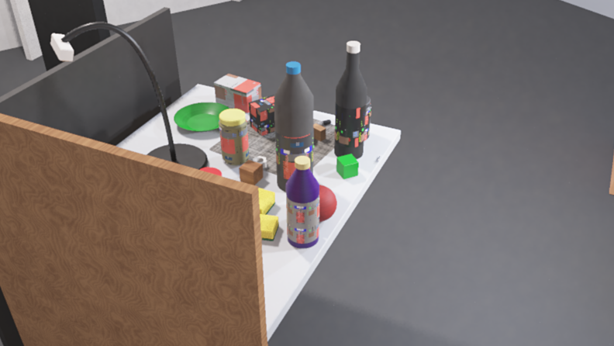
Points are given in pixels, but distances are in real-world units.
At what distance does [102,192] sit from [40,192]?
160 millimetres

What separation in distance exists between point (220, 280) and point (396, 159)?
1.852m

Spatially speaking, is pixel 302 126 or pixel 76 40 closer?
pixel 302 126

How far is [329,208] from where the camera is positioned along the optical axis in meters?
1.353

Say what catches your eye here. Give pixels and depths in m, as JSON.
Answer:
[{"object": "bottle", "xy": [292, 123], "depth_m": 1.371}, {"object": "block", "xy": [319, 132], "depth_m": 1.657}, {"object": "jar", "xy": [233, 136], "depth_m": 1.522}]

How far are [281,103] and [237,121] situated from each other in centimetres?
19.0

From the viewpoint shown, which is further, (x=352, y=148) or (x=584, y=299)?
(x=584, y=299)

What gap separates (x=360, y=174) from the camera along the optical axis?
1546 millimetres

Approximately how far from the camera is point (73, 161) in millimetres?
1056

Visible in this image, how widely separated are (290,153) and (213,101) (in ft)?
1.722

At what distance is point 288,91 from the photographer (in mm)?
1345

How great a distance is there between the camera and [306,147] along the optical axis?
1418 mm

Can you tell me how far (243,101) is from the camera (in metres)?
1.778

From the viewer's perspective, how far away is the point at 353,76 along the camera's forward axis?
4.852 feet

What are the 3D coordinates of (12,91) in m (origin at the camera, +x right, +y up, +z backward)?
(-0.664, 0.182, -1.419)

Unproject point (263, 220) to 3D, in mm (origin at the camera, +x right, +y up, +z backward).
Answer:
(-93, -103, -1357)

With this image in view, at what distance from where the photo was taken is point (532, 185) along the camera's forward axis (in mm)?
2646

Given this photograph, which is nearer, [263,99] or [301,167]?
[301,167]
